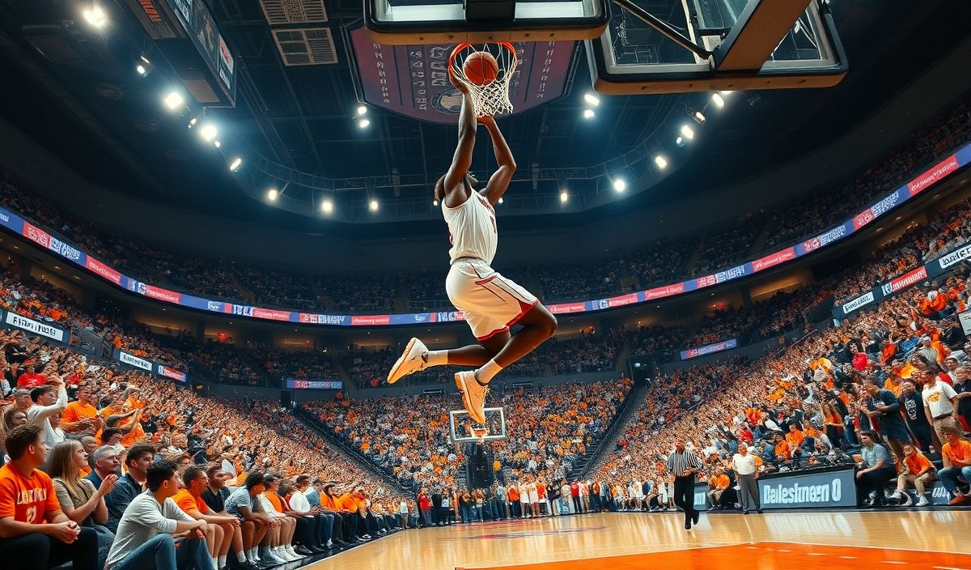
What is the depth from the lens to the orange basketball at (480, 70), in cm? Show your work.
Opposite edges: (462, 68), (498, 68)
Physical span across the line of sight ~ 24.8 cm
Span in the image = 498 - 462 = 36 px
Focal length ~ 590 px
Depth = focal length * physical span / span in the image = 590 * 24.8 / 36 = 406.4 cm
